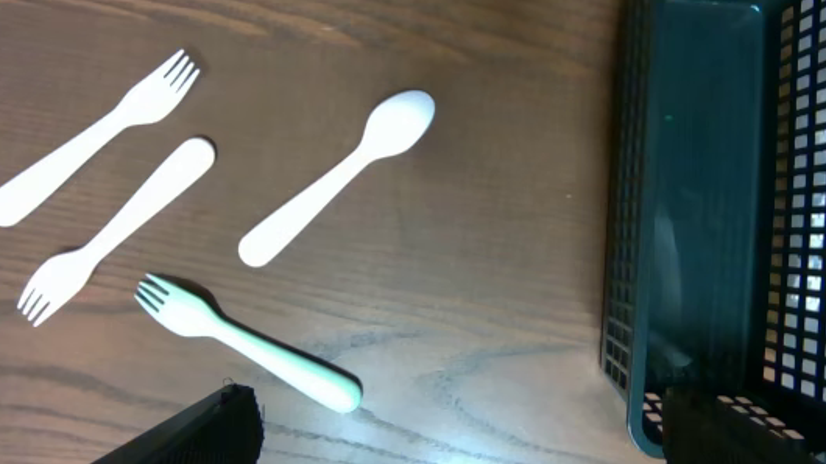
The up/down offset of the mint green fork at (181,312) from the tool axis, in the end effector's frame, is 11.1cm down.
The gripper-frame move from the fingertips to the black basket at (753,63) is 20.5cm to the right, 2.6cm up and 29.0cm forward.
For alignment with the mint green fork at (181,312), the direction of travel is left.
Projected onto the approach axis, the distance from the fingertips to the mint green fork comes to 19.1cm.
